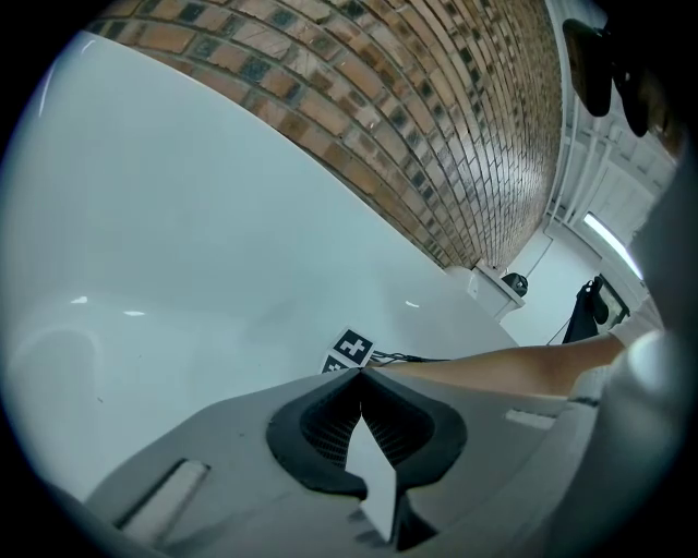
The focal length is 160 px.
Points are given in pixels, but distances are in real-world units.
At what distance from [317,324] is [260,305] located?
16.0 cm

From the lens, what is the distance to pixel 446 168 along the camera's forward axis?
0.431m

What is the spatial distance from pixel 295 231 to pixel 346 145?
0.218 metres

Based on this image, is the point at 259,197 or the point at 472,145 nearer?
the point at 259,197

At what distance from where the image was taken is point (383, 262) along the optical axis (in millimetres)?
456

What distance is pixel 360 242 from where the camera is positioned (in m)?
0.416

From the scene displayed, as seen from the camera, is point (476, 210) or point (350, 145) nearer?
point (350, 145)

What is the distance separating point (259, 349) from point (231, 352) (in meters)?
0.063

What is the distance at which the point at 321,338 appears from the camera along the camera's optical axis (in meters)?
0.441

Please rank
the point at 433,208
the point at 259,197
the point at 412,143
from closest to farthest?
the point at 259,197
the point at 412,143
the point at 433,208

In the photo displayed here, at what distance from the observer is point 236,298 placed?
31.7 cm

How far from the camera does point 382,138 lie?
1.011 feet

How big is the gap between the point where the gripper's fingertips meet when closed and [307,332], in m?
0.350

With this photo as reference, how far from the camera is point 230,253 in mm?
282

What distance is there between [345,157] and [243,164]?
208 millimetres

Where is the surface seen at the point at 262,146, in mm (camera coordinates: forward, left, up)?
(204, 148, 217)

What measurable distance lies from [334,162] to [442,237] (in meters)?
0.587

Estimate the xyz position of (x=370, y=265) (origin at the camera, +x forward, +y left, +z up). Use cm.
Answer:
(45.4, -4.7, 3.9)

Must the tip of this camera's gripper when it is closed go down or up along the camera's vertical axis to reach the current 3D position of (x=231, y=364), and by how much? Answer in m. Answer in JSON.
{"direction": "down", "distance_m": 0.133}

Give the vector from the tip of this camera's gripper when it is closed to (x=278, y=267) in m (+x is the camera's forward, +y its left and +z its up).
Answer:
(0.243, 0.177, 0.080)

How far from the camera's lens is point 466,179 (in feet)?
1.629

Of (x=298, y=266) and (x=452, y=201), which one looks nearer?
(x=298, y=266)

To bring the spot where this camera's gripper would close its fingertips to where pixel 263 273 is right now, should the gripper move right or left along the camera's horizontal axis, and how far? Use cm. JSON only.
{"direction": "left", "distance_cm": 20.8}

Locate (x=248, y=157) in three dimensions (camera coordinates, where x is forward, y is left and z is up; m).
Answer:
(0.204, 0.171, 0.200)

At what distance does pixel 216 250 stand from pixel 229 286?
0.081 m

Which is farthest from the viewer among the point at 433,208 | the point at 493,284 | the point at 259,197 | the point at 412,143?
the point at 493,284

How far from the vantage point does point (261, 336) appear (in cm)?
35.1
